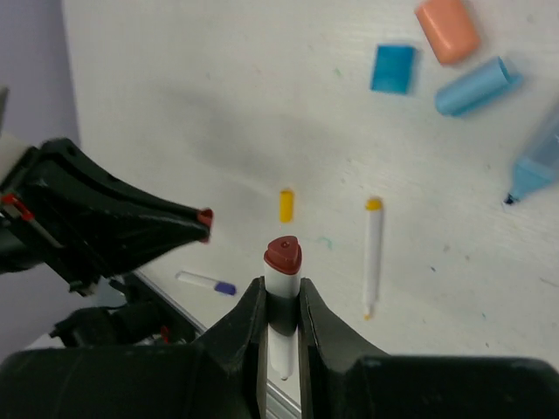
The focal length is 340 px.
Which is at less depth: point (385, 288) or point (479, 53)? Point (479, 53)
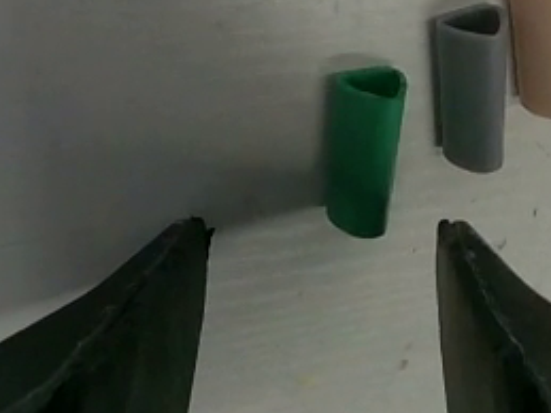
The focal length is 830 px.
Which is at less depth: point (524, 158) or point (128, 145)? Point (128, 145)
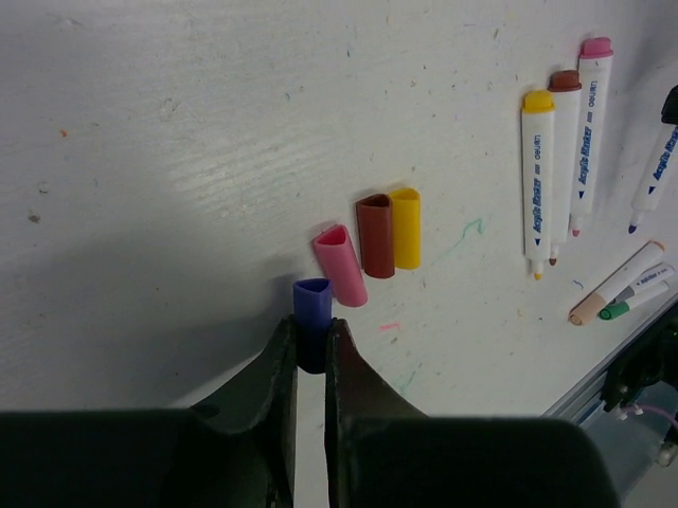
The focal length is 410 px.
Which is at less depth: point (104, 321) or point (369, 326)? Point (104, 321)
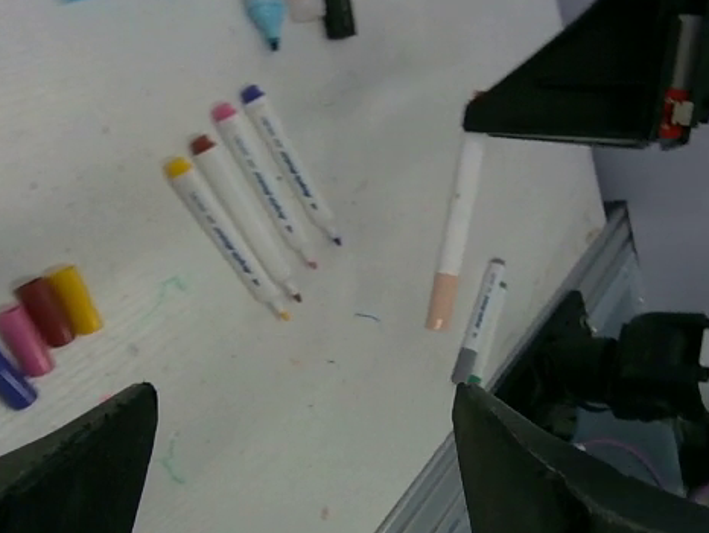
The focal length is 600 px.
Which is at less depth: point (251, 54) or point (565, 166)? Point (251, 54)
